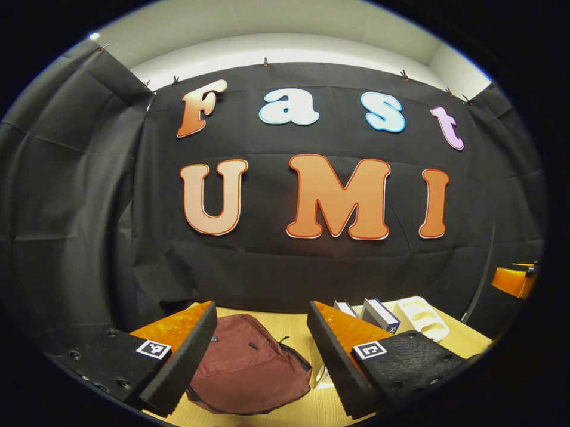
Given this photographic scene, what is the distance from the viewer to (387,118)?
65.4cm

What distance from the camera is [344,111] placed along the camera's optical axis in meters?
0.671

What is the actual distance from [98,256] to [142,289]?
262 mm

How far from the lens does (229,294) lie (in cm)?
73.1

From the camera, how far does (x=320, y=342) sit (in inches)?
3.81

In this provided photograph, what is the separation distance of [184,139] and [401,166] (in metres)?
0.934

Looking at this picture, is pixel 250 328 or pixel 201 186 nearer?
pixel 250 328

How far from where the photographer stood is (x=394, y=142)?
2.161 feet

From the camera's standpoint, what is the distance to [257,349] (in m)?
0.431

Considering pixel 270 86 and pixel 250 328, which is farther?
pixel 270 86

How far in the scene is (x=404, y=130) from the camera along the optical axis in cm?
65.1

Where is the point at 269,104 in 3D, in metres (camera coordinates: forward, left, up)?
(0.689, 0.048, 0.530)

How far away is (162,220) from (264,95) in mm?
790

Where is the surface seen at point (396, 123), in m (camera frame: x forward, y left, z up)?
(0.651, -0.511, 0.448)

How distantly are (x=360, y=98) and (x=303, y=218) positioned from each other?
0.676 m

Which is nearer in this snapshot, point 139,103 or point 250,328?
point 250,328

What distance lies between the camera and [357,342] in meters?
0.075

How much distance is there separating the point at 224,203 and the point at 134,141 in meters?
0.644

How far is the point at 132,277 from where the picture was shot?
23.66 inches

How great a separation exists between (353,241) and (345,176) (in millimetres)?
276

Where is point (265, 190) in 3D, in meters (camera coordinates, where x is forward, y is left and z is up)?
(0.698, 0.072, 0.097)
